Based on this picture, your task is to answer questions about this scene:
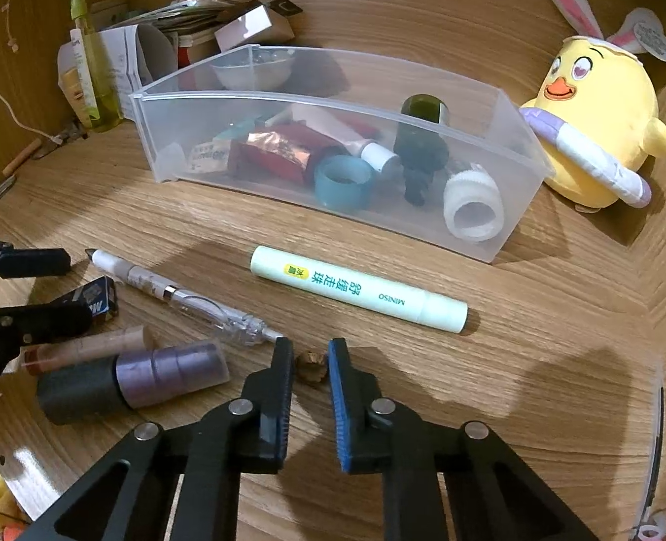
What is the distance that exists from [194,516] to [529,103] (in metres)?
0.430

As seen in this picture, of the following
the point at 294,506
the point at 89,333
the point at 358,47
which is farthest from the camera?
the point at 358,47

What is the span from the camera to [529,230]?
20.0 centimetres

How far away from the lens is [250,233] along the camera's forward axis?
17.6 cm

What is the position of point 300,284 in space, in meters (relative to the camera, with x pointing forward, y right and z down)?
(0.143, -0.015, 0.007)

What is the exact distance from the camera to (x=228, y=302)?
0.474ft

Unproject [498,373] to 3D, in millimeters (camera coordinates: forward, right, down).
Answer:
(128, 82, 49)

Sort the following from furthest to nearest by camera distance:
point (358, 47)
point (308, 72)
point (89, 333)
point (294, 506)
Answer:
point (358, 47) → point (308, 72) → point (89, 333) → point (294, 506)

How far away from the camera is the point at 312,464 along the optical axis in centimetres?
10.0

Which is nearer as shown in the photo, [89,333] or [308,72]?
[89,333]

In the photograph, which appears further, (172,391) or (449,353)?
(449,353)

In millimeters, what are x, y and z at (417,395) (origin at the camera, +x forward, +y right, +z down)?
(121, 38, 54)

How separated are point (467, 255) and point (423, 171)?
62mm

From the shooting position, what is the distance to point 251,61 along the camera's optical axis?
25.4 cm

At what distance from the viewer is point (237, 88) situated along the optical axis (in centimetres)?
25.6

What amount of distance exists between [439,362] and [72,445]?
0.588ft

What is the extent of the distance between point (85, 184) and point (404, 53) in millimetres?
384

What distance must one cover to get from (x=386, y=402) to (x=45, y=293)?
0.213 metres

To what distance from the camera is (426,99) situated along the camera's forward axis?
202mm

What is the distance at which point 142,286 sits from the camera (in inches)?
5.34

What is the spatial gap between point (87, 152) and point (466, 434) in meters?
0.417

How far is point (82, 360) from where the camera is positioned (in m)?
0.101

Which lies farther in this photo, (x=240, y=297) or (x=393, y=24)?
(x=393, y=24)
